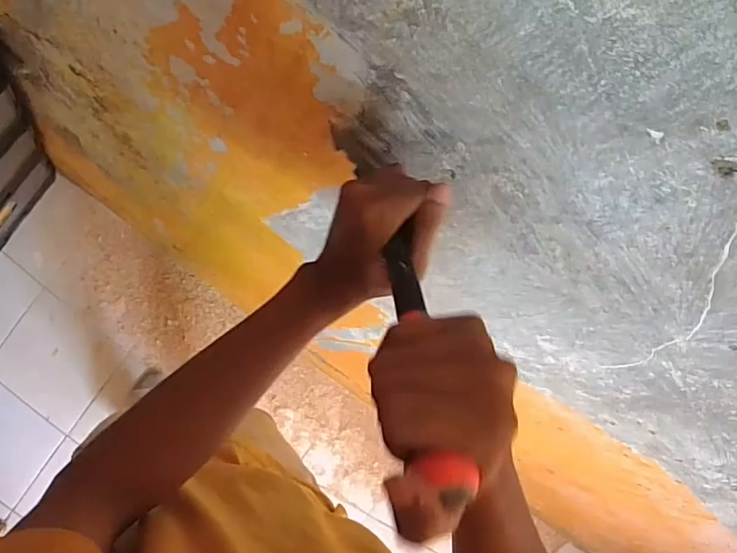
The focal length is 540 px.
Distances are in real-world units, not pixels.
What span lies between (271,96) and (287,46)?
0.09 meters

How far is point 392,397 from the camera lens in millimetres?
241

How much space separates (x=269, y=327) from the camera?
0.41 metres

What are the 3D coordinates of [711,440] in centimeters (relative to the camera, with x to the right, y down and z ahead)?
(43.8, 20.6, 55.5)

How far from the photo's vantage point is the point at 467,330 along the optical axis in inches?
10.52

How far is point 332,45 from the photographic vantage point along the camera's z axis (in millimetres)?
360

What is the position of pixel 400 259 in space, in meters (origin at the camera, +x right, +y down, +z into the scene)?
(0.020, -0.010, 0.347)

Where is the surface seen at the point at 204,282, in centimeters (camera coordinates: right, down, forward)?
(-45.6, 1.8, 146.1)

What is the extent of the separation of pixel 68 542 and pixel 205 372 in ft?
0.56

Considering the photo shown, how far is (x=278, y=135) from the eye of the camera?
529 millimetres

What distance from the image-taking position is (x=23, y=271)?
4.187 ft

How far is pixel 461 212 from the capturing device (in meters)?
0.47

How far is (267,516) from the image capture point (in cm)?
41.9

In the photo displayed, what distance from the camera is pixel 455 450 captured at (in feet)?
0.75

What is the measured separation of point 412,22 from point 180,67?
30.6 centimetres
